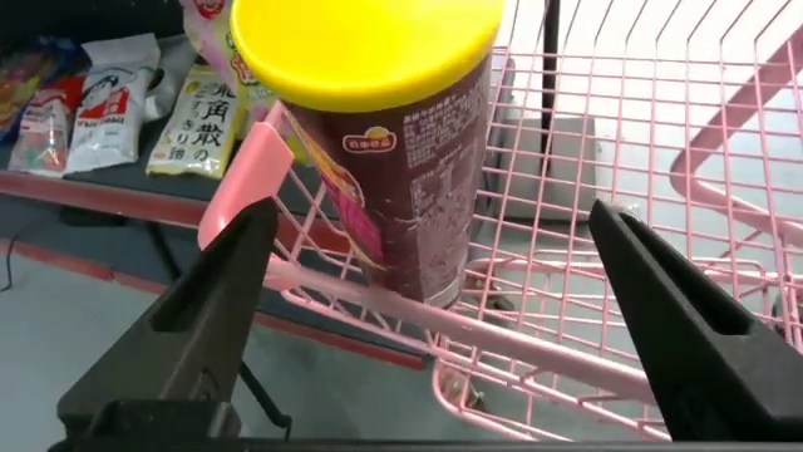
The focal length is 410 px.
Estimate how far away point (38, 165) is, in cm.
62.7
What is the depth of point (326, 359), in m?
0.880
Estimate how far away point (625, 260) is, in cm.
10.0
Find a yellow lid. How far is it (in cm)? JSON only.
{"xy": [349, 55], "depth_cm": 9.3}
